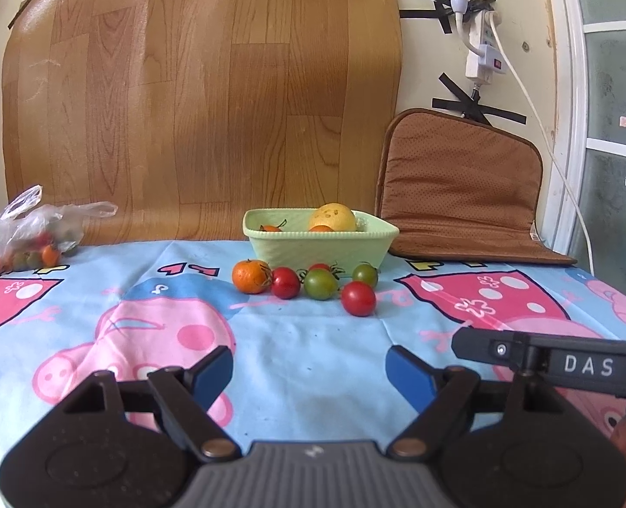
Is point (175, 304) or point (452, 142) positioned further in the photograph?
point (452, 142)

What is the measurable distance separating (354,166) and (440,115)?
0.601 feet

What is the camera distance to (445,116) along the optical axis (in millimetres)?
497

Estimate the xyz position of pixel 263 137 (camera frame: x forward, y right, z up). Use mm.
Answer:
(483, -78, 185)

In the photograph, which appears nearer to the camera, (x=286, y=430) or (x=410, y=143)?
(x=286, y=430)

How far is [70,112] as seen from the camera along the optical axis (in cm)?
40.9

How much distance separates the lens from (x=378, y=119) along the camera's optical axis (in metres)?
0.495

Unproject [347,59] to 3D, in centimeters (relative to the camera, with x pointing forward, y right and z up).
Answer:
(43.5, 5.2, 30.4)

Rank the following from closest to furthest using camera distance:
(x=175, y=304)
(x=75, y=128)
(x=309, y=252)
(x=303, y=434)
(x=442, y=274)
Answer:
(x=303, y=434), (x=175, y=304), (x=309, y=252), (x=442, y=274), (x=75, y=128)

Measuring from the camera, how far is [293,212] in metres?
0.474

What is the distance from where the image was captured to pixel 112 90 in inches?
16.24

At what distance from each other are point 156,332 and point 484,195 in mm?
580

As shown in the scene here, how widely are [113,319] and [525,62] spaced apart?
818 millimetres

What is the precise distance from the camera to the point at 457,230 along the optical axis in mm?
546

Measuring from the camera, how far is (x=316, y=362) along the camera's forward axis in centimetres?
21.1

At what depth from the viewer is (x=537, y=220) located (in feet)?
1.973

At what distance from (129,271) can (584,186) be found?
830 mm

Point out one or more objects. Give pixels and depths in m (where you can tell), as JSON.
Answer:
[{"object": "cartoon tablecloth", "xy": [306, 338], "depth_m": 0.237}, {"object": "wood-pattern sheet", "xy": [202, 108], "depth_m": 0.446}, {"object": "pale green bowl", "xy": [321, 244], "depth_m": 0.325}, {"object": "yellow fruit", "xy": [333, 216], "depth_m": 0.426}, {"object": "orange tomato", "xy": [251, 275], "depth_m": 0.293}, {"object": "clear plastic bag", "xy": [24, 238]}]
